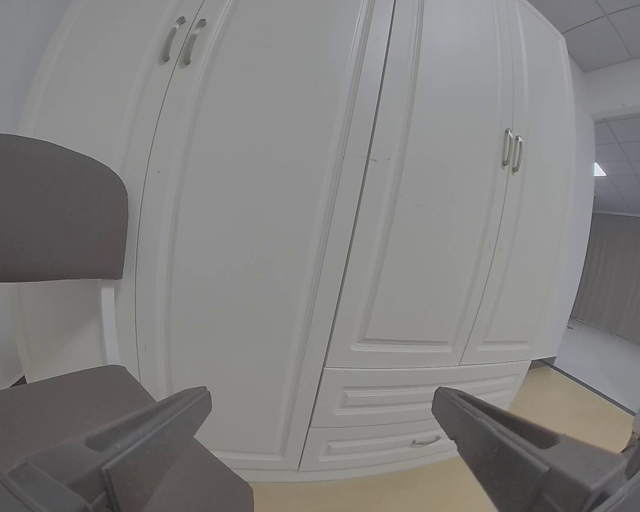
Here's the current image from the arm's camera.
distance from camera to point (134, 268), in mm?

Approximately 396 millimetres

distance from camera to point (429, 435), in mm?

Approximately 621 millimetres

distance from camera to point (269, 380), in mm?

Approximately 482 millimetres

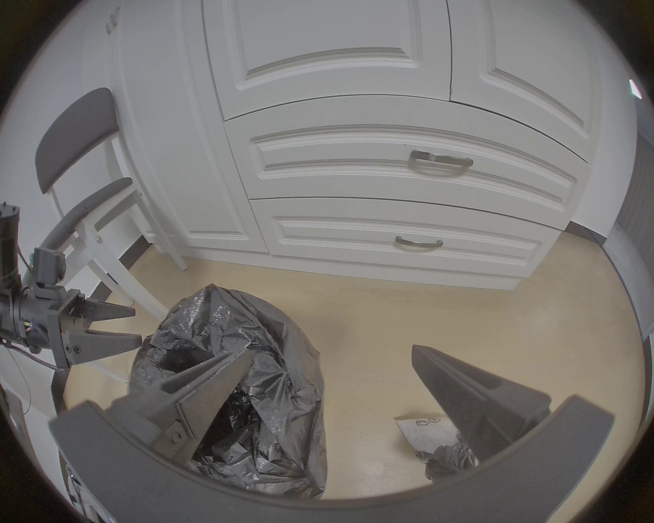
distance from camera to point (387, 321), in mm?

Approximately 422 millimetres

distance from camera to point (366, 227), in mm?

Approximately 384 millimetres

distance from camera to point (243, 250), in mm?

Approximately 551 millimetres

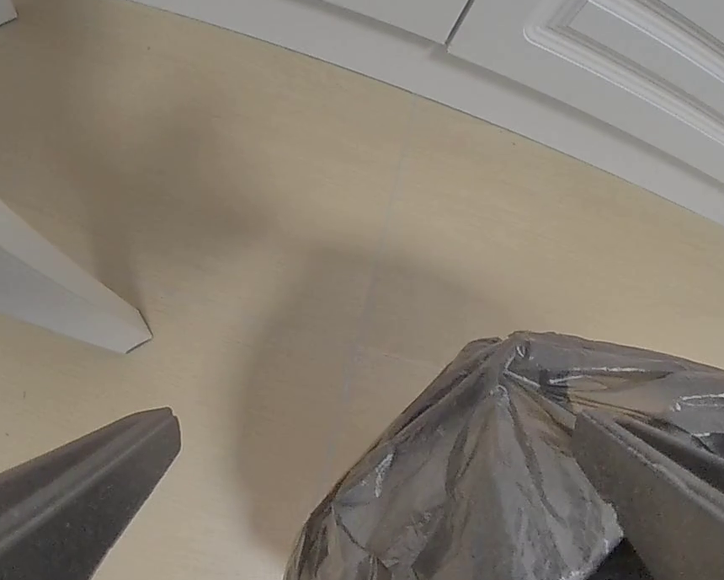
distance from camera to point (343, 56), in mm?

Approximately 384 millimetres

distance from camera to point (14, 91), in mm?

Approximately 320 millimetres

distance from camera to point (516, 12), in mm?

Approximately 278 millimetres

